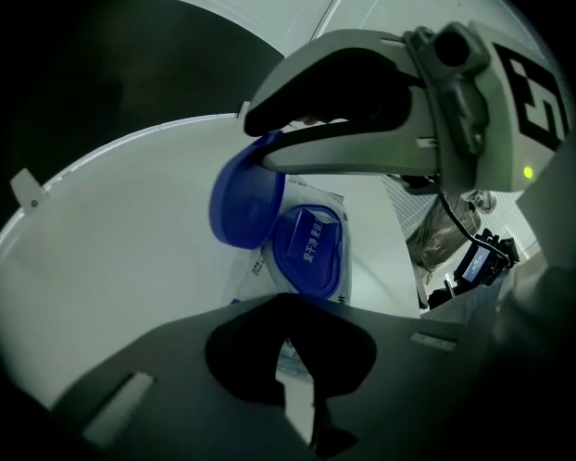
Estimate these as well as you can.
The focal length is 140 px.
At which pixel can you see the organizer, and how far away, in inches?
I can't see the organizer here.
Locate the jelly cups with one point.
I can't tell, because I don't see any jelly cups.
